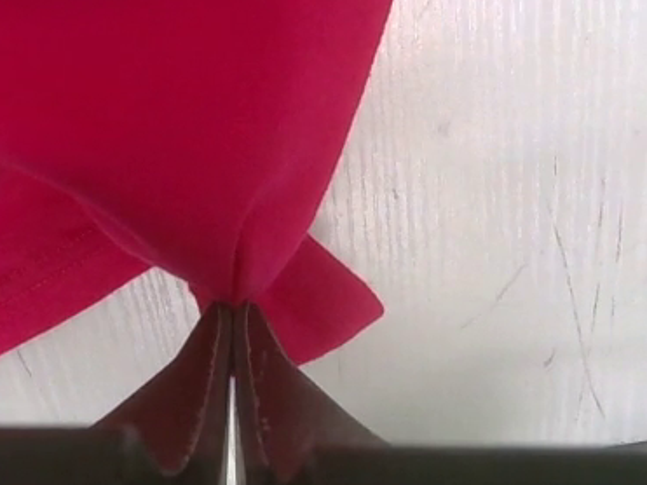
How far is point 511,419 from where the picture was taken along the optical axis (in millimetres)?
244

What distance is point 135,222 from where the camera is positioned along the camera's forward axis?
0.192 metres

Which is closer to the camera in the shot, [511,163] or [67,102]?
[67,102]

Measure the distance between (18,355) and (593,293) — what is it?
18.4 centimetres

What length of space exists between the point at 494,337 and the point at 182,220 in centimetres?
10.7

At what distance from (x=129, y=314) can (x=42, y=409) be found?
0.142 feet

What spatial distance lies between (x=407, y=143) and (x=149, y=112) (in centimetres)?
7.4

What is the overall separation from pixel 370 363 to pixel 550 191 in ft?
0.248

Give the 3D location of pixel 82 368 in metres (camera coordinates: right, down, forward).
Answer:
(-0.079, 0.042, 0.223)

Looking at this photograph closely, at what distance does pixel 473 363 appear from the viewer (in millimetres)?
234

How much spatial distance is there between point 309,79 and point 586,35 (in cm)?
8.0

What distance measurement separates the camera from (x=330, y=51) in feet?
0.615

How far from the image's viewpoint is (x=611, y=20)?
205 mm

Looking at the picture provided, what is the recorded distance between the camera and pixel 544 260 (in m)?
0.226

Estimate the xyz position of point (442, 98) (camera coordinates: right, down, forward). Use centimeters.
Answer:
(3.3, -4.1, 20.3)

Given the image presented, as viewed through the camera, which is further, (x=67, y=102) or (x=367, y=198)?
(x=367, y=198)

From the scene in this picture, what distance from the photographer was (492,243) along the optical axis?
0.221 meters

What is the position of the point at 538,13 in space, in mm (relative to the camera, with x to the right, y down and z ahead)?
(58, -63, 201)

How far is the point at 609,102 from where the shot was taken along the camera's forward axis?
0.213m

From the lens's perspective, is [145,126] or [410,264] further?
[410,264]

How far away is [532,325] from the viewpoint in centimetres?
23.3
